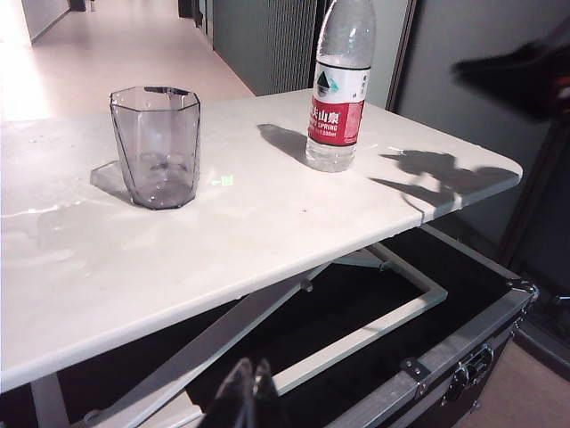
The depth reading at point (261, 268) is 1.1 ft.
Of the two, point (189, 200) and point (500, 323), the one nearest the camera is point (189, 200).
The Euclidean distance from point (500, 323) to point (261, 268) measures 1.7 ft.
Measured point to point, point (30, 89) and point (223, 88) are 4.9 ft apart.
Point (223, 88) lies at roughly 11.8 ft from the camera.
